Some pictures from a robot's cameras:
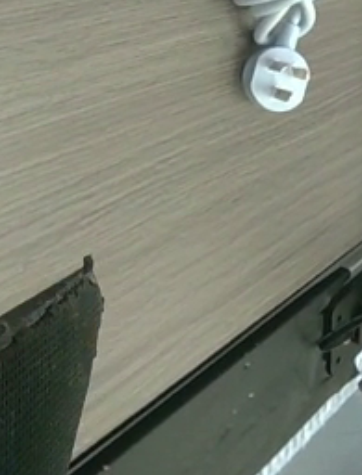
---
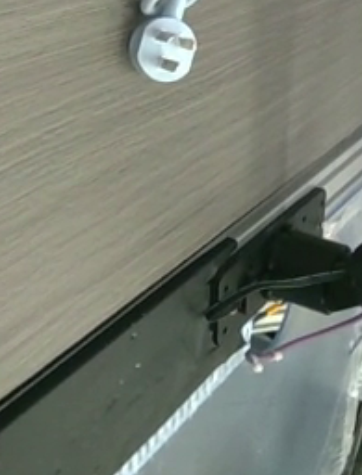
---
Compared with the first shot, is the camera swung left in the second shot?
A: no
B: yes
A
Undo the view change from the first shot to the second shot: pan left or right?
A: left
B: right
A
